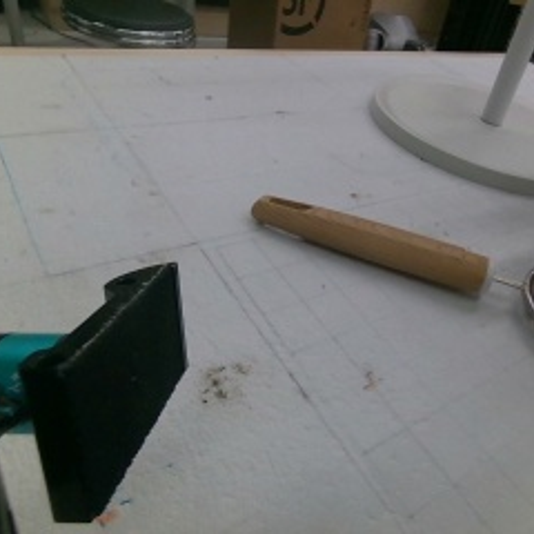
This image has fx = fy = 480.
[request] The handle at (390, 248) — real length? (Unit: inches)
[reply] about 4.8 inches
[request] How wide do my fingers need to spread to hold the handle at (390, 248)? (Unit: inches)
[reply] about 0.7 inches
